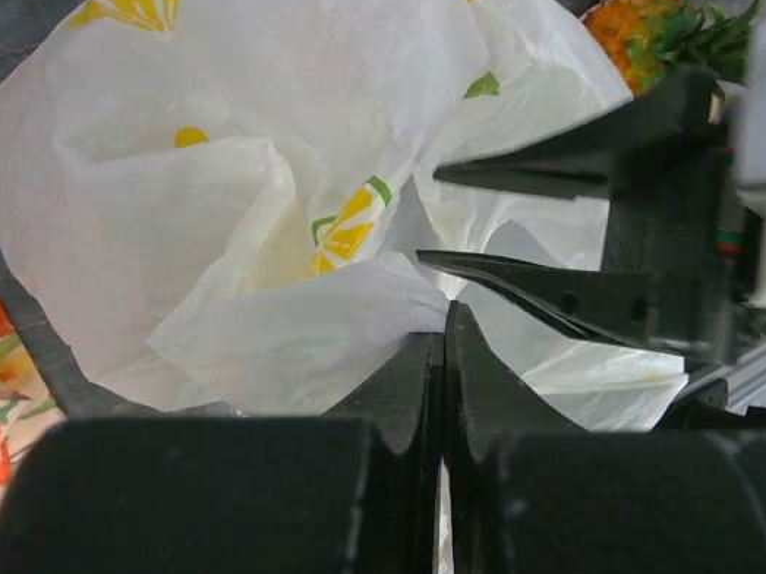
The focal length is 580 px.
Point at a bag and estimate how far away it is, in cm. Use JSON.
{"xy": [207, 160], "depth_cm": 19.9}
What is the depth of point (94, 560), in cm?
2.9
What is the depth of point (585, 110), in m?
0.30
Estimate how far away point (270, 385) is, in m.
0.14
